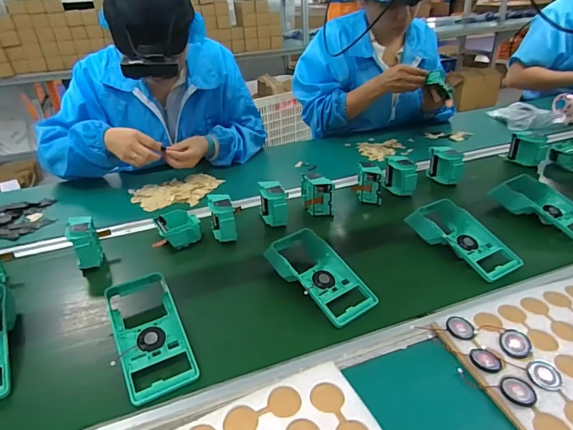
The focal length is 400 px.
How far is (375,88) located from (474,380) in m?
0.873

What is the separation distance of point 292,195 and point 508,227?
44.6 centimetres

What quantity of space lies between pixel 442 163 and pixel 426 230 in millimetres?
289

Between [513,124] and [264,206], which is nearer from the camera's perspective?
[264,206]

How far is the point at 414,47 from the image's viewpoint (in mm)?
1217

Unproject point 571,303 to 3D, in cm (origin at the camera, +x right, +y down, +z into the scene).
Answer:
(39.4, 12.3, 55.1)

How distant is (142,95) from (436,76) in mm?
759

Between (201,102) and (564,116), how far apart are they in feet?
3.490

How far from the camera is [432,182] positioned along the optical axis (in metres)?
0.940

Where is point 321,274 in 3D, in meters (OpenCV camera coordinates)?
(0.054, 0.092, 0.611)

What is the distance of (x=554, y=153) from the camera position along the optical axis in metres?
0.989

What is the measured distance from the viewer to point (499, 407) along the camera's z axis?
434 millimetres

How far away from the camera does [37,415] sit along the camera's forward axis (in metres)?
0.486

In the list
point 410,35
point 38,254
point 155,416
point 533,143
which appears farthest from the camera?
point 410,35

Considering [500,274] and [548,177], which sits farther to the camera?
[548,177]

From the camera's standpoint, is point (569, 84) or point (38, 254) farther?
point (569, 84)

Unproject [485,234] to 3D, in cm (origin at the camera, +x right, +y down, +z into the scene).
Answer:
(34.8, 3.3, 69.7)

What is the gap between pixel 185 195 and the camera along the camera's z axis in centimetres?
89.9

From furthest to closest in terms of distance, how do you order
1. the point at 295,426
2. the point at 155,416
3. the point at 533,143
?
the point at 533,143 → the point at 155,416 → the point at 295,426

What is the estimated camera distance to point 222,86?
1051 millimetres

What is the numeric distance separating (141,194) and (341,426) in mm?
713

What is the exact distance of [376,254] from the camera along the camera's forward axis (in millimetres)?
727

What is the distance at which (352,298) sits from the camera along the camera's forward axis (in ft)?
1.914
